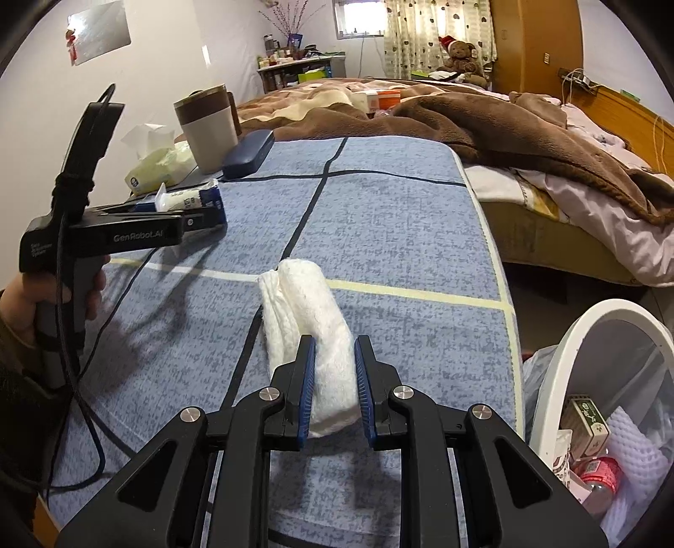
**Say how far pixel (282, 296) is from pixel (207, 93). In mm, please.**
about 332 millimetres

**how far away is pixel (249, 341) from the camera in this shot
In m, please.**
about 0.15 metres

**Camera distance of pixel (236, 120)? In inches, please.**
about 14 inches

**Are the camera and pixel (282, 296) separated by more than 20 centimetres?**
nope

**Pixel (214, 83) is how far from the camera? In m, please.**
about 1.35 metres

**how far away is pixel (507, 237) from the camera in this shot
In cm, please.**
about 46 centimetres

